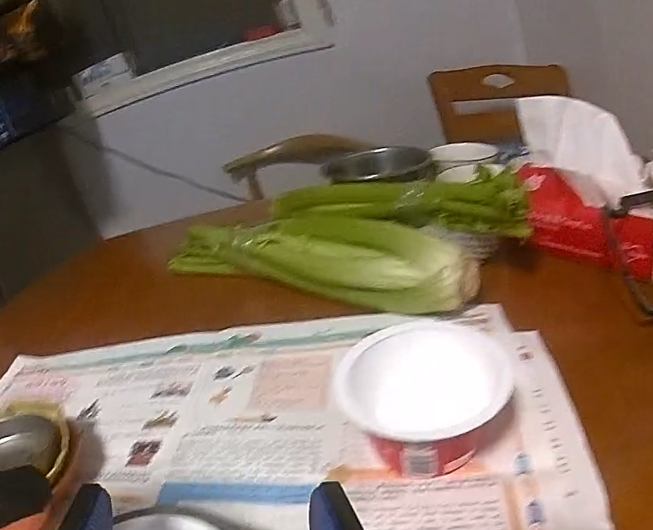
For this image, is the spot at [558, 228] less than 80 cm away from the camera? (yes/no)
Yes.
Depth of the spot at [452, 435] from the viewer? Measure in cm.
The camera is 23.0 cm from the spot at [452, 435].
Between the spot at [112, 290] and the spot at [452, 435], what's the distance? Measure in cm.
Somewhere around 53.6 cm.
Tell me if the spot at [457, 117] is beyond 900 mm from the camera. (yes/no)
Yes.
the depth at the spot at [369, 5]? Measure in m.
Looks like 1.303 m.
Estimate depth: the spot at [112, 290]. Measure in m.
Around 0.621 m.
